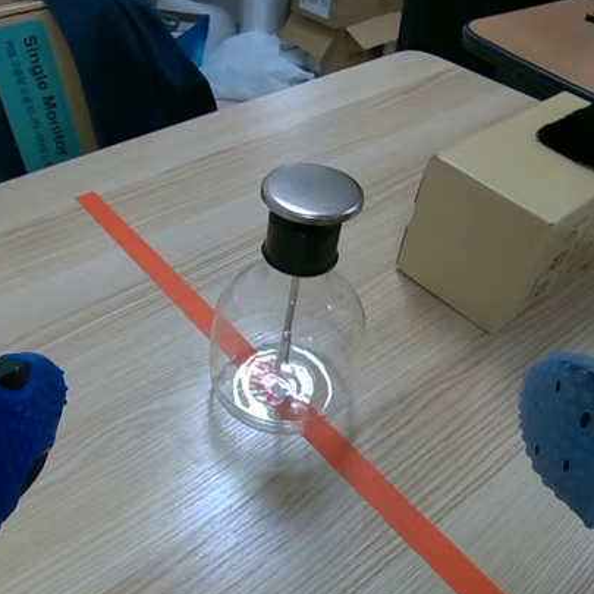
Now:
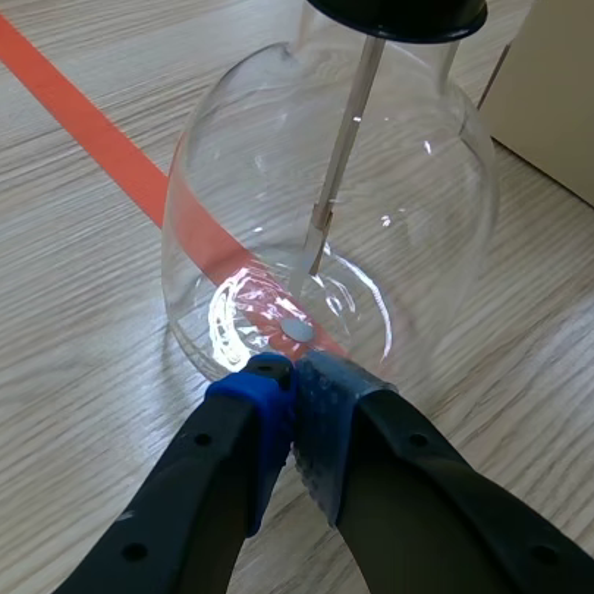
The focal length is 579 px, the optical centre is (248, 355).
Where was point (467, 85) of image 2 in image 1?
[395, 241]
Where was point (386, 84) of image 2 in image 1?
[301, 287]
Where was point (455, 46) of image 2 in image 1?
[327, 272]
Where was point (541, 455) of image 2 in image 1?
[413, 455]
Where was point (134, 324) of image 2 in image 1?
[194, 389]
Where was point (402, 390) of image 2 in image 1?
[338, 422]
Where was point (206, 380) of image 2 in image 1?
[232, 417]
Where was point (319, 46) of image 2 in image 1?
[274, 274]
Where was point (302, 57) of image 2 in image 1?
[268, 276]
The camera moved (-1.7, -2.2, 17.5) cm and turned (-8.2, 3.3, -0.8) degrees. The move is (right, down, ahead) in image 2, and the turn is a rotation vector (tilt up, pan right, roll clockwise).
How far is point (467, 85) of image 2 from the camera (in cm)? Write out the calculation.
Match in image 1: (395, 241)
Lens distortion: small
With the camera's turn undone = (395, 241) rotated by (8.2, -3.3, 0.8) degrees = (367, 156)
Parallax in x = 367 - 467 = -100 px
Pixels from centre = 367 - 248 = 119 px
Depth = (focal length * move right - pixels from centre * move ahead) / parallax = (579 * (-1.7) - 119 * 17.5) / (-100) = (-984.3 - 2082.5) / (-100) = -3066.8 / (-100) = 30.7 cm
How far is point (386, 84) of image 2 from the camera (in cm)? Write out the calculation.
Match in image 1: (301, 287)
Lens distortion: small
With the camera's turn undone = (301, 287) rotated by (8.2, -3.3, 0.8) degrees = (270, 202)
Parallax in y = 202 - 84 = 118 px
Pixels from centre = 202 - 355 = -153 px
Depth = (focal length * move down - pixels from centre * move ahead) / parallax = (579 * (-2.2) - (-153) * 17.5) / 118 = (-1273.8 - (-2677.5)) / 118 = 1403.7 / 118 = 11.9 cm
